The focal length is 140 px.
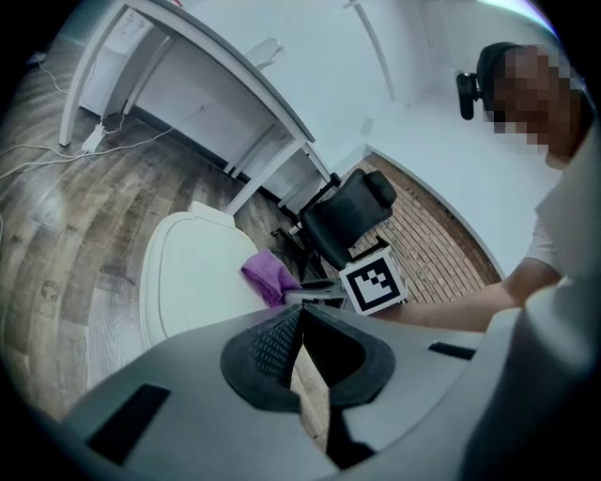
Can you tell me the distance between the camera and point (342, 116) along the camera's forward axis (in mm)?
1208

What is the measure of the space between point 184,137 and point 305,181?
4.471 ft

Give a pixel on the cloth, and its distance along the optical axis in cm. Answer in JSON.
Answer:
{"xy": [268, 274], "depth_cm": 24.6}

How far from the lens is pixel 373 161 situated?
1.509m

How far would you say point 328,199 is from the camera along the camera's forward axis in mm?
1154

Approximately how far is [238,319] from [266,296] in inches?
7.07

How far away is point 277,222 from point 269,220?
136mm

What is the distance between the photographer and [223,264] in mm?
216

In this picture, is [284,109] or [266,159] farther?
[266,159]

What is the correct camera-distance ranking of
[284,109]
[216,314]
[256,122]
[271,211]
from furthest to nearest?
[271,211] > [256,122] > [284,109] > [216,314]

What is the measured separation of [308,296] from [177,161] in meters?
1.256

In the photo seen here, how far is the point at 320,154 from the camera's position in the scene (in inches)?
57.90

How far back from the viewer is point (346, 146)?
147.7 cm

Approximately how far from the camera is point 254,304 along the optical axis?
0.212 meters

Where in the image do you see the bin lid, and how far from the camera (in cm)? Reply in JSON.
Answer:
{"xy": [189, 283], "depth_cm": 15.1}

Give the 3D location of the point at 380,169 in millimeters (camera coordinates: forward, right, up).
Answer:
(1427, 925, 762)

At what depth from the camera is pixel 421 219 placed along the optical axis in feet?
3.516

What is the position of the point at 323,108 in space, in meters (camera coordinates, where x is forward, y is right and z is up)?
(1.106, 0.225, 1.243)

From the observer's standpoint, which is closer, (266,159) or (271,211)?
(266,159)
